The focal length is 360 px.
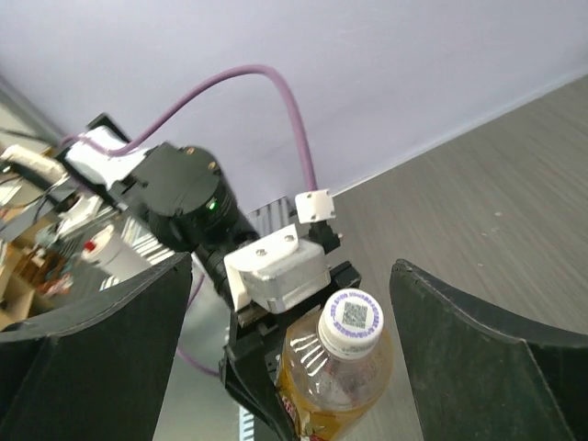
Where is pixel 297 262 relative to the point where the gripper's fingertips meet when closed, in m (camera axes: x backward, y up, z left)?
(-0.045, -0.005, -0.004)

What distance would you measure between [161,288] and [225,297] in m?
0.167

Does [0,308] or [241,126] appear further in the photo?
[0,308]

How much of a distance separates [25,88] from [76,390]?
0.763 meters

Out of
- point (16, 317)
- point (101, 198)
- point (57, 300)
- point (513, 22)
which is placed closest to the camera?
point (101, 198)

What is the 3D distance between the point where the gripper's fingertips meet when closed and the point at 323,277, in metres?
0.062

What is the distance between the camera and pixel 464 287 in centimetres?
50.5

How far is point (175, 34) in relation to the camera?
606 millimetres

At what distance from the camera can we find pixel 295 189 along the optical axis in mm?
844

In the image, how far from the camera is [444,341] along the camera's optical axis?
0.093 metres

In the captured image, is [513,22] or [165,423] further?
[513,22]

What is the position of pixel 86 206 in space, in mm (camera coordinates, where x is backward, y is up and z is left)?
(-1288, 50, 752)

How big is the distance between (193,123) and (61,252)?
307.2 centimetres

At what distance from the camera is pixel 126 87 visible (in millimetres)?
653

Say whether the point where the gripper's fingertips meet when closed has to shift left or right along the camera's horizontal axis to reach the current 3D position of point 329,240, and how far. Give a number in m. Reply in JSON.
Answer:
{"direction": "right", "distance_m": 0.023}

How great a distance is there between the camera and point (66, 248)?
3169mm

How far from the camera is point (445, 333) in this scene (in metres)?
0.093

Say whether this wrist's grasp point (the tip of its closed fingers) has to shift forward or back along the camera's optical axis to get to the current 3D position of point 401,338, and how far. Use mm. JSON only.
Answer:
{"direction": "back", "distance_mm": 19}

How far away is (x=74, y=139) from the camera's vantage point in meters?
0.463

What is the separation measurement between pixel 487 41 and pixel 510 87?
119 millimetres

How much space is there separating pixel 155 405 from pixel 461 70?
30.41 inches

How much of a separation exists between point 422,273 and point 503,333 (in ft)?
0.160

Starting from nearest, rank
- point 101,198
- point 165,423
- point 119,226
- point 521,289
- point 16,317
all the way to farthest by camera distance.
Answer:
point 521,289
point 101,198
point 165,423
point 119,226
point 16,317

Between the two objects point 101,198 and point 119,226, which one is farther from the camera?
point 119,226

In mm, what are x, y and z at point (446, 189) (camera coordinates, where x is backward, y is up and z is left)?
(-635, 54, -267)

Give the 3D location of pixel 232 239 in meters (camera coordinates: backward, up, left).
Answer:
(-0.279, -0.015, 0.048)

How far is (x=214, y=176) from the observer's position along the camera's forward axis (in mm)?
239
